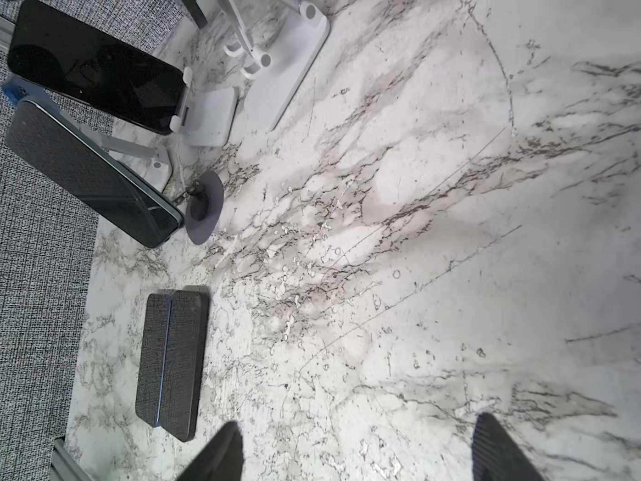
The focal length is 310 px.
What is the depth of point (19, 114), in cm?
25.4
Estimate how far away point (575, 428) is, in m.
0.14
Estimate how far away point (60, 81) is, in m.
0.31
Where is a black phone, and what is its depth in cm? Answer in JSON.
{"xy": [64, 56], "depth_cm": 30.7}
